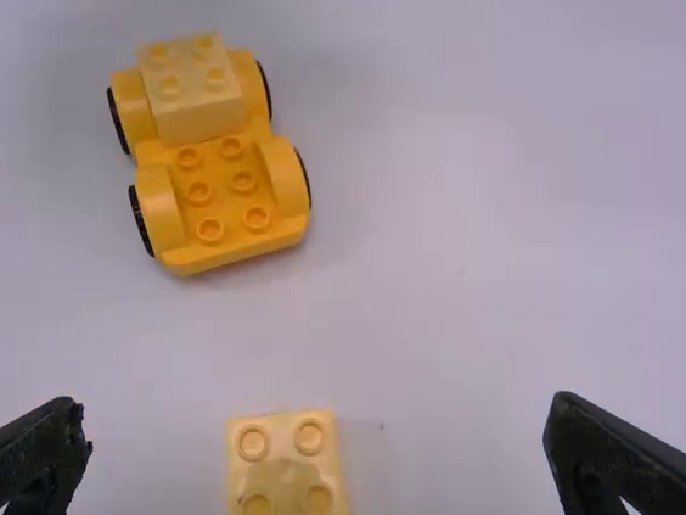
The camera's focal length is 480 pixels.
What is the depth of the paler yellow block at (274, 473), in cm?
13.2
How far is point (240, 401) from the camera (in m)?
0.158
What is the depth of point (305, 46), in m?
0.239
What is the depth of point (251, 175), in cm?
17.0
